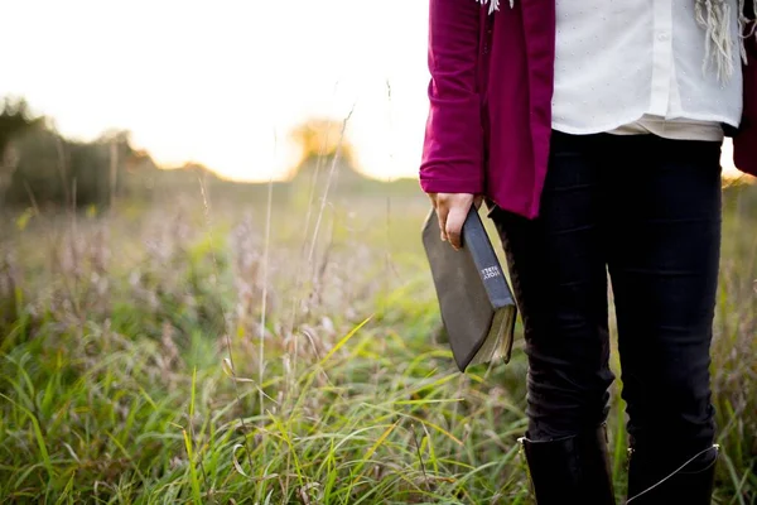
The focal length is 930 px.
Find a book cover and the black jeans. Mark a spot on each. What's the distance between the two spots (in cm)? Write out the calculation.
Book cover: at (471, 293), depth ~ 152.5 cm
Black jeans: at (649, 279), depth ~ 144.9 cm
Gap in the image plane ~ 27.0 cm
Depth gap = 152.5 - 144.9 = 7.6 cm
Straight-line distance = sqrt(gap in the image plane**2 + depth gap**2) = sqrt(27.0**2 + 7.6**2) = 28.0 cm
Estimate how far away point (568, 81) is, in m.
1.425
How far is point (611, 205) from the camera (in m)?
1.467
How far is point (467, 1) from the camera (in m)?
1.481
